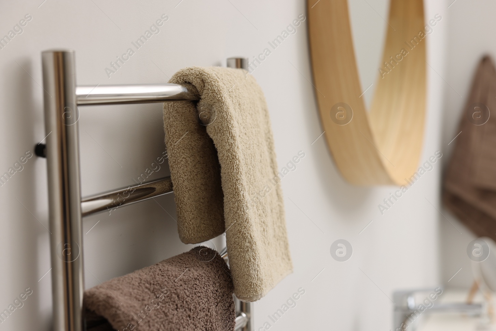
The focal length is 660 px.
(1) Taking 100 cm as the threshold, is the brown towel located at x=231, y=182 beyond it from the camera?
Options: Yes | No
Solution: No
(2) I need the actual distance from the brown towel located at x=231, y=182 to the mirror glass located at x=490, y=267, not the on-screen one.
Options: 138 cm | 65 cm | 292 cm
Solution: 138 cm
(3) How far is pixel x=233, y=142 from where the picture was taken?
Options: 119 cm | 44 cm | 72 cm
Solution: 72 cm
(4) distance camera pixel x=72, y=119
Options: 20 cm | 59 cm | 34 cm | 12 cm
Solution: 59 cm
(5) What depth would a depth sensor at the camera report for pixel x=347, y=46?
Options: 56 cm | 14 cm | 113 cm | 28 cm
Solution: 113 cm
